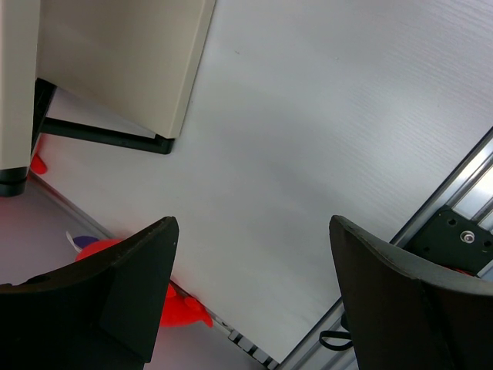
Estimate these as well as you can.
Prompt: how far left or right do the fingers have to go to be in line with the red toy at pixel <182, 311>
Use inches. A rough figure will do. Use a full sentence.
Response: The left/right displacement of the red toy at pixel <182, 311> relative to the tool tip is 4 in to the left.

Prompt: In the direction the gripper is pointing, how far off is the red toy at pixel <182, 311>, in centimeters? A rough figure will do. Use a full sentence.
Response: The axial distance from the jaws to the red toy at pixel <182, 311> is 7 cm.

